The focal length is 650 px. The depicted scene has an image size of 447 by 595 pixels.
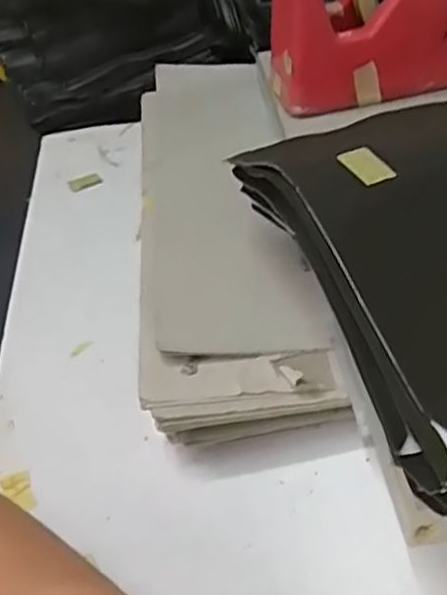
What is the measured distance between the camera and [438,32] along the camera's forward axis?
0.456 metres

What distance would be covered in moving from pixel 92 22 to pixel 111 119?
3.46 inches

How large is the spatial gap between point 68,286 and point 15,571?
0.249m

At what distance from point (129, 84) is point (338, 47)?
235 millimetres

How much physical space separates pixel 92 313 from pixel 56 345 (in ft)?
0.111

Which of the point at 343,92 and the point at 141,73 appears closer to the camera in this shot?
the point at 343,92

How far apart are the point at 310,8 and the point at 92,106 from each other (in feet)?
0.840

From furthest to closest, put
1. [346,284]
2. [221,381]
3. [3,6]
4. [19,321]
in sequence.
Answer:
[3,6] > [19,321] > [221,381] > [346,284]

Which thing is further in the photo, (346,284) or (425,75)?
(425,75)

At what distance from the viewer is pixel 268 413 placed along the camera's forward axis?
329mm

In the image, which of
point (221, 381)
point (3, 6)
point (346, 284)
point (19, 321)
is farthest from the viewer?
point (3, 6)

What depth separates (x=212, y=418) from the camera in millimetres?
329

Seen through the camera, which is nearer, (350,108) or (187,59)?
(350,108)

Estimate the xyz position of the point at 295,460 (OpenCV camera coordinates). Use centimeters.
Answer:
(3.9, 8.9, 34.7)

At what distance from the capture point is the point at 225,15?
24.65 inches

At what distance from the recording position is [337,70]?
45.8 cm

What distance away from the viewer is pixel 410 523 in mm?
263

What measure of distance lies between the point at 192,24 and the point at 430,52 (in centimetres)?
23.6

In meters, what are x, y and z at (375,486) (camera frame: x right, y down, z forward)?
(0.079, 0.099, 0.330)

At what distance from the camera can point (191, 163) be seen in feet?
1.532

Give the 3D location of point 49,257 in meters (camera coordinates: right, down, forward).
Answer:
(-0.127, -0.029, 0.487)

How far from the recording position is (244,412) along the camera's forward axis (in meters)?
0.330

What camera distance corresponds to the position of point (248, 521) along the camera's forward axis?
0.324 metres
